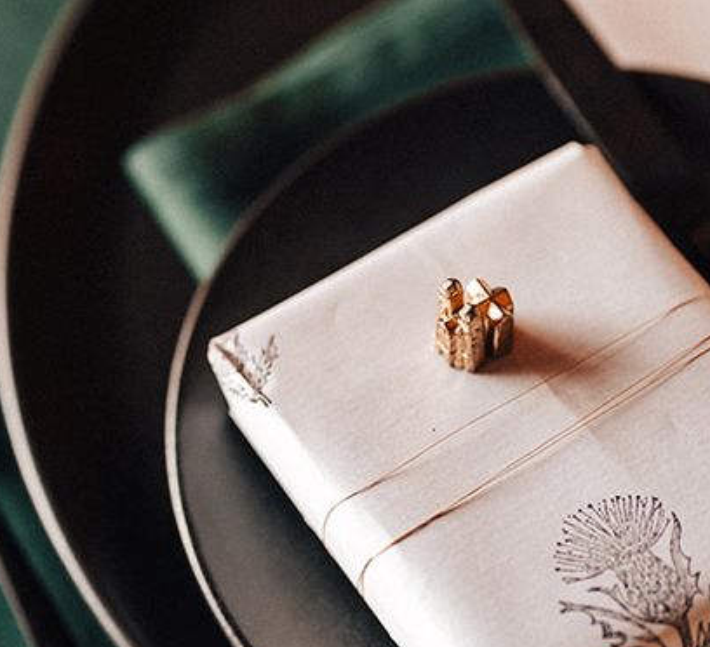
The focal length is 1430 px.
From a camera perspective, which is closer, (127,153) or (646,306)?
(646,306)

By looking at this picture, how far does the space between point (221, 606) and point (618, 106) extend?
19cm

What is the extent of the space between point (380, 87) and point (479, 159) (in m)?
0.07

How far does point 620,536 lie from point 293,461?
82mm

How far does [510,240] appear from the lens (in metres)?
0.39

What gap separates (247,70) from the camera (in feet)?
1.72

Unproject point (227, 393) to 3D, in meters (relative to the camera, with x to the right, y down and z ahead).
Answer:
(-0.03, 0.02, 0.39)

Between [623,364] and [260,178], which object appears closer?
[623,364]

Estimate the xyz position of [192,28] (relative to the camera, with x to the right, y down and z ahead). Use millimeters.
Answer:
(-61, -111, 531)

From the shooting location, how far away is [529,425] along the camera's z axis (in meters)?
0.36

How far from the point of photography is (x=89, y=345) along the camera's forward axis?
0.46 m

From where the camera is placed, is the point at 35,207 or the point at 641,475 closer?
the point at 641,475

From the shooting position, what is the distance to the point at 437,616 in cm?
34

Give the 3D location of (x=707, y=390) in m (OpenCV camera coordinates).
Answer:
(0.09, 0.02, 0.36)

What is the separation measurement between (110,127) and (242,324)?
0.14 meters

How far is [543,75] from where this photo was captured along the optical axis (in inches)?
18.1

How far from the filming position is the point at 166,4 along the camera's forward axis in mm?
532

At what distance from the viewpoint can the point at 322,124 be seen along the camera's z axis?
1.62 feet

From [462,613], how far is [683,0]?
245 mm

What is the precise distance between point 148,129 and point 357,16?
3.6 inches

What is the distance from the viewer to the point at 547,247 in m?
0.39
